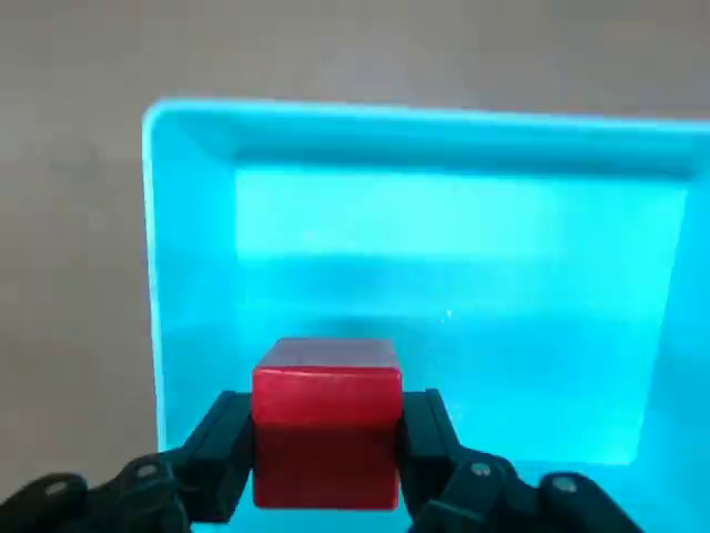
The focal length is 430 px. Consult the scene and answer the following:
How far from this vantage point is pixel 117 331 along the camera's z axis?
0.999 feet

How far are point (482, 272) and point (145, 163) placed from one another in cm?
21.2

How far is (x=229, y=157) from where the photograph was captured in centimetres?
27.1

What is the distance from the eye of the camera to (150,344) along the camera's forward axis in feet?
1.005

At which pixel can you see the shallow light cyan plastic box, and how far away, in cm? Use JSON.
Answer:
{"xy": [189, 278], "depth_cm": 23.1}

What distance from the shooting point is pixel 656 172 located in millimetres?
276

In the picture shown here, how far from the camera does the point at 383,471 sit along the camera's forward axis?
0.411ft

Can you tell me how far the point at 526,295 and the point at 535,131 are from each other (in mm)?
132

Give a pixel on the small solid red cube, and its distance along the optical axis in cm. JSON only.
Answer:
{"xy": [326, 421], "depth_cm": 12.3}

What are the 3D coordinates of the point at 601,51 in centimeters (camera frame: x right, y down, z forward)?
(15.2, -13.7, 26.5)

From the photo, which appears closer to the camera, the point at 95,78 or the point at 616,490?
the point at 95,78

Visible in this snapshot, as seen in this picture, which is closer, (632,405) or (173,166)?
(173,166)

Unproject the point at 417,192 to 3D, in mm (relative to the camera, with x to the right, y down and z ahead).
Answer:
(39, -52, 283)

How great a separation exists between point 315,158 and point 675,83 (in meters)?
0.232

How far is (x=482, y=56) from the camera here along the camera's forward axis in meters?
0.267

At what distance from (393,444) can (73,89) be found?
0.968ft

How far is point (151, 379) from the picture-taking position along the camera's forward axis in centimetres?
31.1

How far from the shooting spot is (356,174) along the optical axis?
281mm

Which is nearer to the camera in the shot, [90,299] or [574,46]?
[574,46]
